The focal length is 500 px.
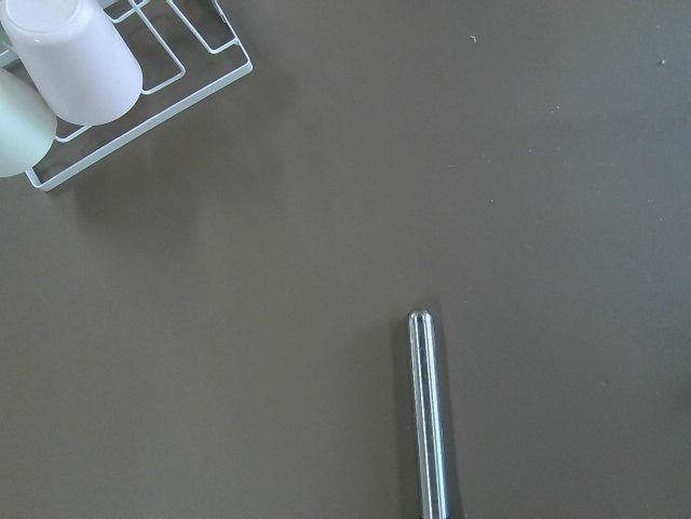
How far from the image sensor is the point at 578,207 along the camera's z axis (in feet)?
1.506

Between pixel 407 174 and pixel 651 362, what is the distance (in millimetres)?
275

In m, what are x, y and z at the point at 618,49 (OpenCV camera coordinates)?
(0.256, -0.201, 0.471)

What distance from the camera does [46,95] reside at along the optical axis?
36.2 cm

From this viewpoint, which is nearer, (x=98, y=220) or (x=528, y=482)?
(x=528, y=482)

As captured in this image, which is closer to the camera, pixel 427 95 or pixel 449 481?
pixel 449 481

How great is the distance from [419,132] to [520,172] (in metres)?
0.100

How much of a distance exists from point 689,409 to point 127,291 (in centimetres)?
51.3

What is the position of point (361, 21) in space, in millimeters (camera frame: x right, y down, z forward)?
(14, -230, 479)

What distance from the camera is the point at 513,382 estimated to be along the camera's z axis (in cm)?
44.6

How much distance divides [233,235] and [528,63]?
1.047 ft

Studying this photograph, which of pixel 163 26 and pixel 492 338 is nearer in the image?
pixel 492 338

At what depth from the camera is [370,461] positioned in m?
0.442

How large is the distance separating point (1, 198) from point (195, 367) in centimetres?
24.5

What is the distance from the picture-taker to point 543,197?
0.460m

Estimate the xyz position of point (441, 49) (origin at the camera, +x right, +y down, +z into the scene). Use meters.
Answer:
(0.090, -0.201, 0.475)

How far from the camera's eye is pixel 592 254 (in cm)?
45.5

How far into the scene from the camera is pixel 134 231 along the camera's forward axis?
46.5cm

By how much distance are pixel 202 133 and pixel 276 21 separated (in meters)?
0.130

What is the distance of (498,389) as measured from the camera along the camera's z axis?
0.446 m

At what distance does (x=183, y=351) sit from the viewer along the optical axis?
1.489ft
